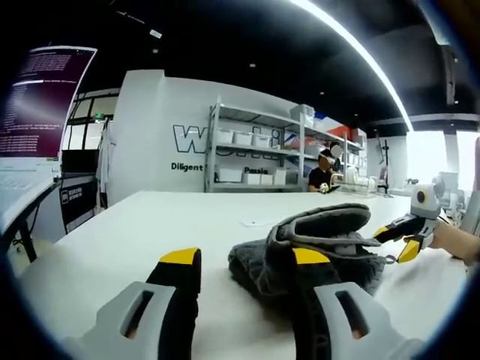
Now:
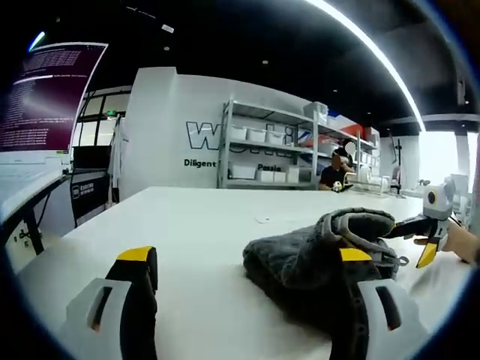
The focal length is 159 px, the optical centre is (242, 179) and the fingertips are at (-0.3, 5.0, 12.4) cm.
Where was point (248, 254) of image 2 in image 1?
[233, 259]
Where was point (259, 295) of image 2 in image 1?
[246, 296]
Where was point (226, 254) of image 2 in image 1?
[214, 258]
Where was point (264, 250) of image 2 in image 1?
[245, 256]
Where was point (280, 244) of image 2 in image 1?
[260, 248]
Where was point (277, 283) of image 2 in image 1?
[257, 288]
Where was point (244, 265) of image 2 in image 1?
[230, 269]
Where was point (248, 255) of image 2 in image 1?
[233, 259]
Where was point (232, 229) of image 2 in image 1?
[219, 233]
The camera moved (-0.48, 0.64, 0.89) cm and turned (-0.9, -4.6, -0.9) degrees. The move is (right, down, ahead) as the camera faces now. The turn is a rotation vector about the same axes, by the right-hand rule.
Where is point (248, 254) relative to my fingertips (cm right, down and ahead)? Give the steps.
Same point in image 1: (233, 259)
Lens distortion: small
Without the rotation = (233, 259) rotated by (0.9, 4.6, 0.9) degrees = (245, 256)
Shift in x = 245 - 248 = -3 px, too small to triangulate
Depth by eye: about 19.5 cm
Right of the camera: about 0.8 cm
Down from the camera: about 10.0 cm
Offset = (right, down, depth) - fingertips = (0.8, 10.0, 19.5) - (-0.3, 5.0, 12.4) = (1.1, 5.0, 7.1) cm
Would closing now pinch that exact spot? no
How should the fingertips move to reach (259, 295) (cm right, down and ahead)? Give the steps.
Same point in image 1: (246, 296)
Lens distortion: too large to triangulate
Depth by eye: about 15.0 cm
Right of the camera: about 2.0 cm
Down from the camera: about 13.6 cm
Offset = (right, down, depth) - fingertips = (2.0, 13.6, 15.0) - (-0.3, 5.0, 12.4) = (2.3, 8.6, 2.6) cm
Would closing now pinch that exact spot? no
